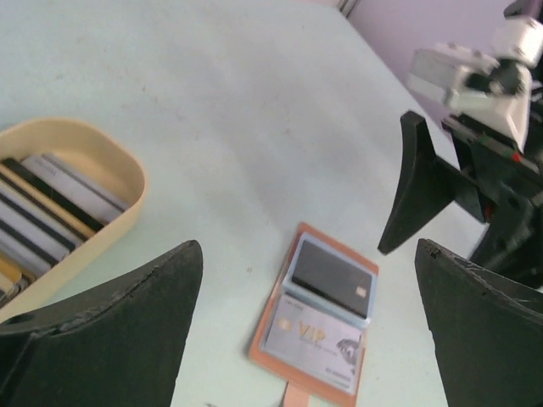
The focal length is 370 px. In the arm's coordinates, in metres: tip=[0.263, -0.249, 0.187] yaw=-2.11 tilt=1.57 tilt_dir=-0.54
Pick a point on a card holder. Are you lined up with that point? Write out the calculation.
Card holder: pixel (59, 139)
Going straight down, the gripper lands at: (196, 364)
Gap right in the picture ≈ -0.148 m
Gap up in the picture ≈ 0.146 m
Picture right, in the arm's axes = (cos(yaw), sin(yaw)) = (cos(-2.11), sin(-2.11)) = (-0.513, -0.858)
Picture up, in the arm's axes = (-sin(yaw), cos(yaw)) = (0.858, -0.513)
Move = gap right × picture right + gap up × picture up = -0.148 × (-0.513, -0.858) + 0.146 × (0.858, -0.513) = (0.201, 0.052) m
New position = tip + move = (0.263, -0.249) + (0.201, 0.052) = (0.464, -0.197) m
Distance to move = √(0.201² + 0.052²) = 0.208 m
Lined up (within 0.02 m)? 0.208 ≥ 0.02, so no
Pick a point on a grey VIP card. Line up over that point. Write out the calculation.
Grey VIP card: pixel (311, 339)
Going straight down, the gripper lands at: (196, 364)
Gap right in the picture ≈ 0.093 m
Gap up in the picture ≈ 0.031 m
Picture right, in the arm's axes = (cos(yaw), sin(yaw)) = (cos(-2.11), sin(-2.11)) = (-0.513, -0.858)
Picture up, in the arm's axes = (-sin(yaw), cos(yaw)) = (0.858, -0.513)
Move = gap right × picture right + gap up × picture up = 0.093 × (-0.513, -0.858) + 0.031 × (0.858, -0.513) = (-0.021, -0.096) m
New position = tip + move = (0.263, -0.249) + (-0.021, -0.096) = (0.242, -0.345) m
Distance to move = √((-0.021)² + (-0.096)²) = 0.098 m
Lined up before moving (within 0.02 m)? 0.098 ≥ 0.02, so no
